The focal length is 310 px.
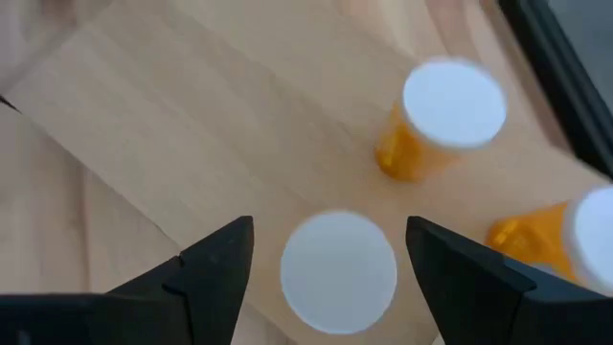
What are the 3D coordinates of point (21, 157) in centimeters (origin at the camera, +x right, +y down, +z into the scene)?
(-22.3, -1.3, 24.5)

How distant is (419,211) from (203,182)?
0.14 metres

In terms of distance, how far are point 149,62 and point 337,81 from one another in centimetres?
13.4

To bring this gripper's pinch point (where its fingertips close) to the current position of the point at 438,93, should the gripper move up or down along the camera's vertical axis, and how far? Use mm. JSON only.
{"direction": "up", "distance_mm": 54}

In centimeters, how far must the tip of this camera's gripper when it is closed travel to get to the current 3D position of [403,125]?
6.5

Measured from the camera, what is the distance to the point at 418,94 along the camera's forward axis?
0.455 feet

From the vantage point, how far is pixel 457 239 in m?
0.09

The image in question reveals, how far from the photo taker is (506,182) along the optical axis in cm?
19.8

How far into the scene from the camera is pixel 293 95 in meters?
0.21

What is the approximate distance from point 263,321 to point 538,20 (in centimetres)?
34.4

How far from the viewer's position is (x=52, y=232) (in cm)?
22.9

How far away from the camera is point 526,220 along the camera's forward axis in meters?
0.16

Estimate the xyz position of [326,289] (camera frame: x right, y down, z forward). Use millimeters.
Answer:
(9, 44, 116)

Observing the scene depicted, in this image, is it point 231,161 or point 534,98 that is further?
point 534,98

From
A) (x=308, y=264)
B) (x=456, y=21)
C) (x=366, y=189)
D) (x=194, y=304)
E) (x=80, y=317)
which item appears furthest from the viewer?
(x=456, y=21)

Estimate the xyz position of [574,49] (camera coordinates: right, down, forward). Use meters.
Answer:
(0.233, -0.107, 0.266)

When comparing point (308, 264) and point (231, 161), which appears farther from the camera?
point (231, 161)

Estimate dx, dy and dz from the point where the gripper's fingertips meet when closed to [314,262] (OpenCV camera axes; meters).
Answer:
(-0.006, 0.015, 0.010)

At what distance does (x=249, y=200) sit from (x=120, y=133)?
0.322ft

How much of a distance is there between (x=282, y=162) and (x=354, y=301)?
10.6cm

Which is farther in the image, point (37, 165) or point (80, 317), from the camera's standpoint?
point (37, 165)

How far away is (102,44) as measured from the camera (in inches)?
8.78

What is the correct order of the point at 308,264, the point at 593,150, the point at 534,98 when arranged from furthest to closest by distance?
the point at 534,98 → the point at 593,150 → the point at 308,264

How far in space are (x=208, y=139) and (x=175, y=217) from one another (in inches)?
2.10

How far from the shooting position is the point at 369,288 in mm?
117

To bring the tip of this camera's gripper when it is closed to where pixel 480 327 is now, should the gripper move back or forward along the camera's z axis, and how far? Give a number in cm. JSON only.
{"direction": "back", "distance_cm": 3.9}

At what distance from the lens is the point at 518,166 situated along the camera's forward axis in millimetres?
201
